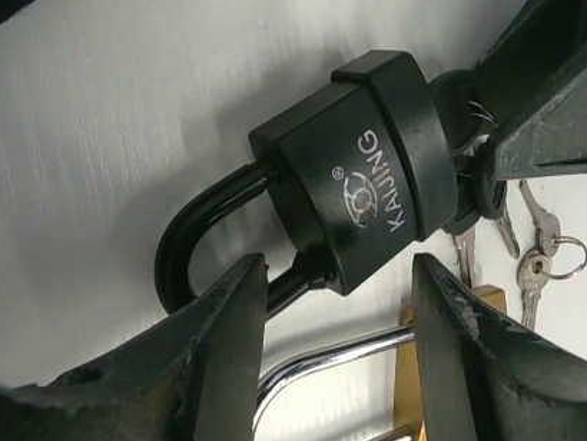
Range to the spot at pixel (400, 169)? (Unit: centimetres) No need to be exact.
Roughly 15 centimetres.
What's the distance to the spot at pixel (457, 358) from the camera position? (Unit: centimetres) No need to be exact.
Roughly 8 centimetres.
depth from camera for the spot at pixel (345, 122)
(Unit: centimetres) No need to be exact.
I'd estimate 14 centimetres.
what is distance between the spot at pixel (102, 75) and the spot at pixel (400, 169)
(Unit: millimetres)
Around 77 millimetres, point to point.
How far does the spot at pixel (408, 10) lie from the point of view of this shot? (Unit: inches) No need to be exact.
About 7 inches from the camera.
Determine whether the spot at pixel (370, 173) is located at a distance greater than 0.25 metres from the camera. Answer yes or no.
No
